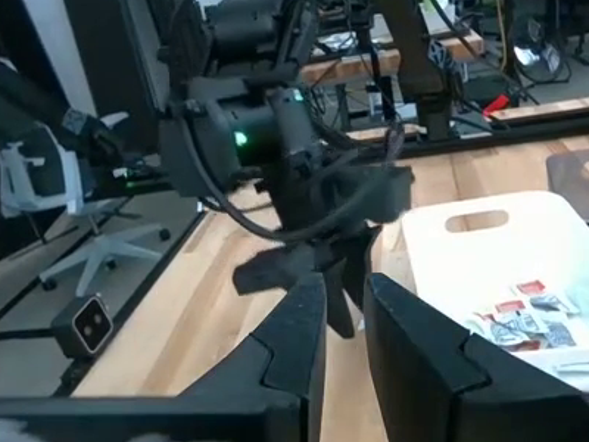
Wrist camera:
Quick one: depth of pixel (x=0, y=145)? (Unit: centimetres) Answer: 209.6 centimetres
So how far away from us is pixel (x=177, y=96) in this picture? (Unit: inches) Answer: 12.0 inches
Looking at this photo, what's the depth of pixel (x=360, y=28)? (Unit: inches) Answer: 69.9 inches
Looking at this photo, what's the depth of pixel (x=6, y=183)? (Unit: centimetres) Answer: 211.3 centimetres
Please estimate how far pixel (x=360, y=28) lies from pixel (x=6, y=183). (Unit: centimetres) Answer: 163.9 centimetres
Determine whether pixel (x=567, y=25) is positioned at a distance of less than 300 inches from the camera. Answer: yes
